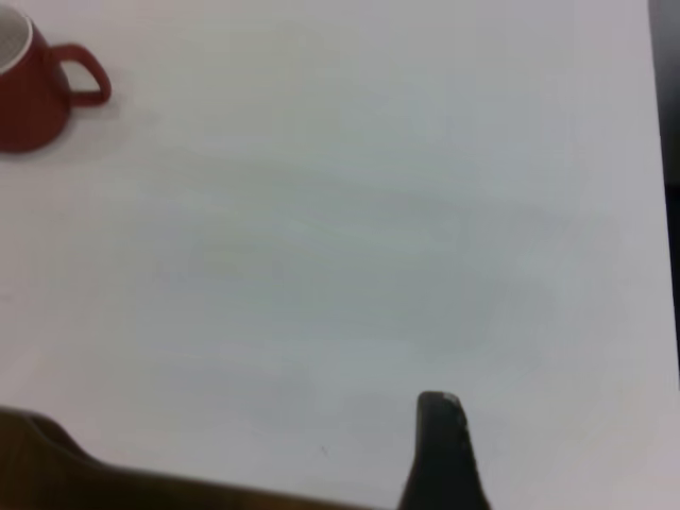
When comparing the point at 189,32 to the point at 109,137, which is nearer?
the point at 109,137

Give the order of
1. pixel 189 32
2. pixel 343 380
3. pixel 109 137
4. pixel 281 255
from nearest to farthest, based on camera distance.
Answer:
1. pixel 343 380
2. pixel 281 255
3. pixel 109 137
4. pixel 189 32

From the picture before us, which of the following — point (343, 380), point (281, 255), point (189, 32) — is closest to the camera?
point (343, 380)

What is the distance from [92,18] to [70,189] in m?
0.182

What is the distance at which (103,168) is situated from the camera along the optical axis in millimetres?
534

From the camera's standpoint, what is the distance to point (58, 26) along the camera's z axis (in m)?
0.594

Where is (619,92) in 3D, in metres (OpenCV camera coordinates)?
(0.256, -0.150, 0.584)

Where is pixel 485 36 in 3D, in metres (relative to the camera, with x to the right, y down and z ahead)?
(0.140, -0.209, 0.606)

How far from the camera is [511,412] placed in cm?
46.0

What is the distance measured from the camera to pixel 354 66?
587 mm

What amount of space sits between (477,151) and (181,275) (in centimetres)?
26.8

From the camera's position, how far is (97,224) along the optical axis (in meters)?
0.512

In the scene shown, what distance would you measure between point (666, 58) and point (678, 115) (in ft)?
0.232

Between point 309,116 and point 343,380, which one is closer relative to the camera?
point 343,380

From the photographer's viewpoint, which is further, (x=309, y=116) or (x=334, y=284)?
(x=309, y=116)

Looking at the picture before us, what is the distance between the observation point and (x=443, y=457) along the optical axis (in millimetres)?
100

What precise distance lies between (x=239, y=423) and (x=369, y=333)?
0.114 m

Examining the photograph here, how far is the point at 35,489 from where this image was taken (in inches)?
16.88

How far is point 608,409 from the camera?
0.464 m

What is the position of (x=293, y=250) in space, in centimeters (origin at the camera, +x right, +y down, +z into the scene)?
(-3.2, -0.8, 50.8)

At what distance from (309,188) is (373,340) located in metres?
0.139

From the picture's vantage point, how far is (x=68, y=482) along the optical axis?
0.431 m

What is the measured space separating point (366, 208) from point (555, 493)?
0.819 ft
